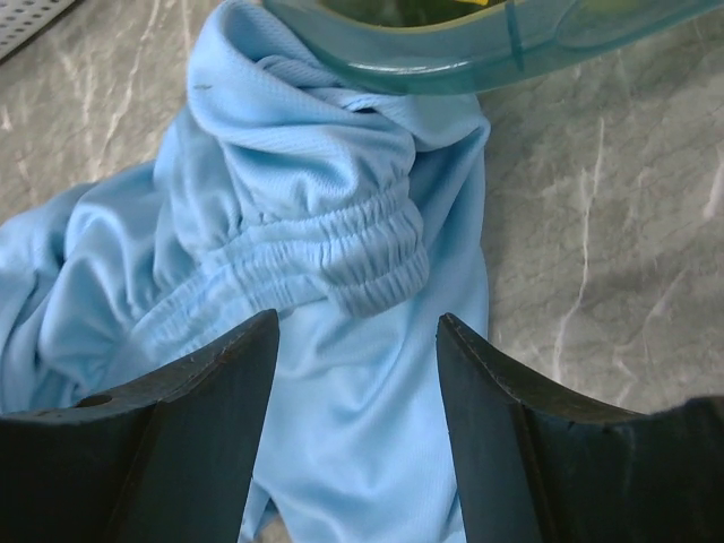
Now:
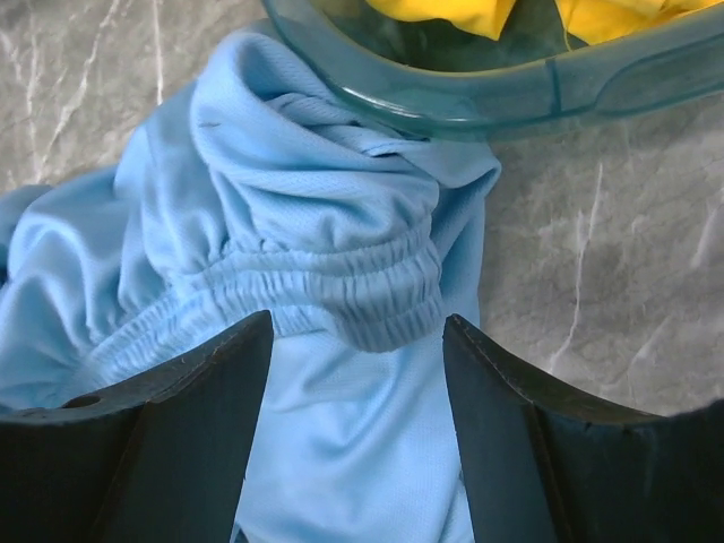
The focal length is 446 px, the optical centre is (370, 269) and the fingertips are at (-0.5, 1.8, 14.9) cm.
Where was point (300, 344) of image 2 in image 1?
[311, 311]
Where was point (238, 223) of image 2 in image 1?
[242, 198]
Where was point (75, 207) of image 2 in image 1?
[118, 197]
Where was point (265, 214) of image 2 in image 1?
[249, 181]
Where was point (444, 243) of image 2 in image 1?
[442, 207]
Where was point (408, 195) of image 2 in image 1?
[373, 152]
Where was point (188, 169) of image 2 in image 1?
[209, 154]
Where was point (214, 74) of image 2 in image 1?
[205, 38]
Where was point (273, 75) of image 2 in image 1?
[259, 38]
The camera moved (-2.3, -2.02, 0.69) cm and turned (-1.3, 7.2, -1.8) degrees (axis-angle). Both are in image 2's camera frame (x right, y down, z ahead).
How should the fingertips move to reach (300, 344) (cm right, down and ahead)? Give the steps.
Same point in image 1: (311, 311)
Lens distortion: small
With the camera's turn undone = (311, 311) rotated by (1.3, -7.2, 1.8) degrees = (252, 299)
Shift in x = 252 - 300 = -48 px
Pixels from centre = 252 - 370 = -118 px
Depth = (focal length * move right - pixels from centre * move ahead) / shift = (446 * (-2.3) - (-118) * 0.69) / (-48) = (-1025.8 - (-81.42)) / (-48) = -944.38 / (-48) = 19.7 cm
Right of the camera = (x - centre x) * depth / focal length = (300 - 370) * 19.7 / 446 = -3.1 cm
Down from the camera = (y - centre y) * depth / focal length = (344 - 269) * 19.7 / 446 = 3.3 cm
From the fingertips = (right, down, depth) - fingertips = (-3.1, 3.3, 19.7) - (-0.5, 1.8, 14.9) = (-2.6, 1.5, 4.8) cm
Between the fingers? no
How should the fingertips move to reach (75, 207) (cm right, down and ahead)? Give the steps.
Same point in image 1: (118, 197)
Lens distortion: small
With the camera's turn undone = (118, 197) rotated by (1.3, -7.2, 1.8) degrees = (39, 170)
Shift in y = 170 - 207 = -37 px
Pixels from centre = 170 - 269 = -99 px
Depth = (focal length * move down - pixels from centre * move ahead) / shift = (446 * (-2.02) - (-99) * 0.69) / (-37) = (-900.92 - (-68.31)) / (-37) = -832.61 / (-37) = 22.5 cm
Right of the camera ~ -15.1 cm
Down from the camera ~ -3.2 cm
From the fingertips = (right, down, depth) - fingertips = (-15.1, -3.2, 22.5) - (-0.5, 1.8, 14.9) = (-14.6, -5.0, 7.6) cm
Between the fingers? no
